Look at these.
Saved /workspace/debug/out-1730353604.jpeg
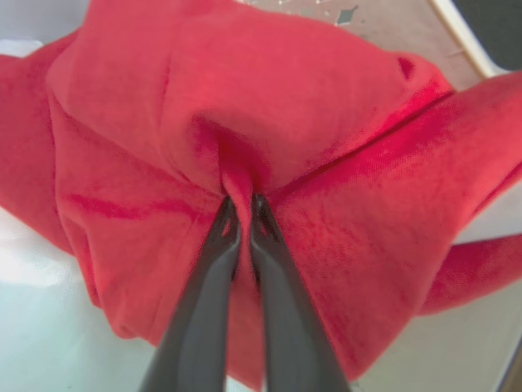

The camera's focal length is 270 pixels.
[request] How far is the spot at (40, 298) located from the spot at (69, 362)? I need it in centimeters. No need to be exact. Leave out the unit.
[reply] 4
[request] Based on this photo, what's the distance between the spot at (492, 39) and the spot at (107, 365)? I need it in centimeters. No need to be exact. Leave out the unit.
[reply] 36
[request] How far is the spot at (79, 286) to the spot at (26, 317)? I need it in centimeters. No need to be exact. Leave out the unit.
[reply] 3
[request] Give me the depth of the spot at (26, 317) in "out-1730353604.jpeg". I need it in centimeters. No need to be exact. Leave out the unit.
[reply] 12
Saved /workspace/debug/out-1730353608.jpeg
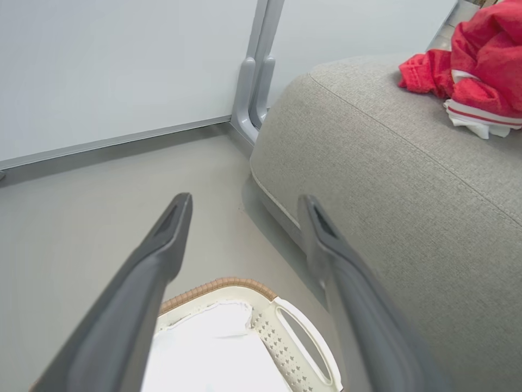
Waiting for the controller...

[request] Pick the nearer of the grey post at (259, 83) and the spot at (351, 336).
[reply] spot at (351, 336)
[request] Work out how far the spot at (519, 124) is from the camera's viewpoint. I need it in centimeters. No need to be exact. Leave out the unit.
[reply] 32
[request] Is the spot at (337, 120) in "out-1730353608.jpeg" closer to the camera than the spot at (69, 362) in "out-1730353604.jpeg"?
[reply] no
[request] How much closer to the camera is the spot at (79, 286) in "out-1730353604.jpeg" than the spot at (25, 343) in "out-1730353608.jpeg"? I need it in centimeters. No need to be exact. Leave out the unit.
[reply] 21
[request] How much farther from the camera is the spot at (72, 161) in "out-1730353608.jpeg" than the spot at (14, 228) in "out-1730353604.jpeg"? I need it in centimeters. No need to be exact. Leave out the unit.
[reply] 45
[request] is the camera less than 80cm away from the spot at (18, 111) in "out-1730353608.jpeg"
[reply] yes
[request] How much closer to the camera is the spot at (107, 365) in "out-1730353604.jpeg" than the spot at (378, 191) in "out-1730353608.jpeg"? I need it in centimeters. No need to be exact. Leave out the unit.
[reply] 22
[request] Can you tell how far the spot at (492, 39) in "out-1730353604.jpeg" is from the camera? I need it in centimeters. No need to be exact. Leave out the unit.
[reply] 22
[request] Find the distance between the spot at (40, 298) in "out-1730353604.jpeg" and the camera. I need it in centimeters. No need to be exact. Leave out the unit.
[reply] 12
